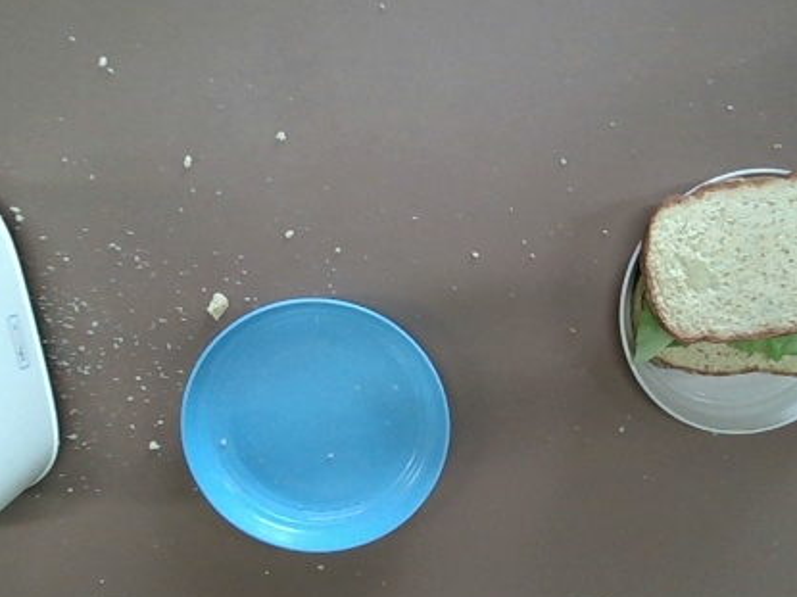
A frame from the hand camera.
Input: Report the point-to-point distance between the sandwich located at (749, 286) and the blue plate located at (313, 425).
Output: The vector from the sandwich located at (749, 286) to the blue plate located at (313, 425) has a length of 32.5 centimetres.
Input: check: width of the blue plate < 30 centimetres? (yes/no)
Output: Yes.
